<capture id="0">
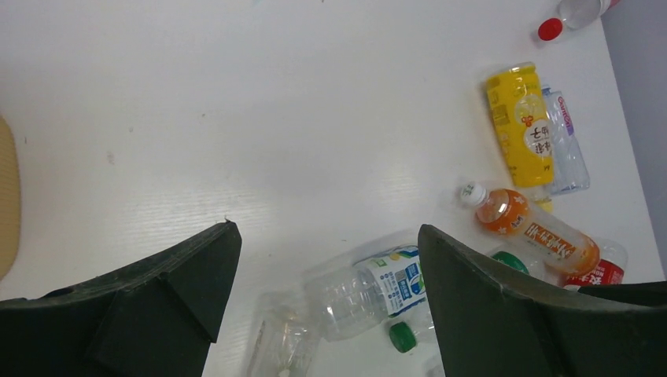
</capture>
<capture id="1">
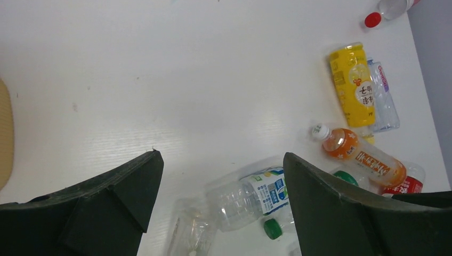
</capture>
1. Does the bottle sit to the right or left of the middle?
right
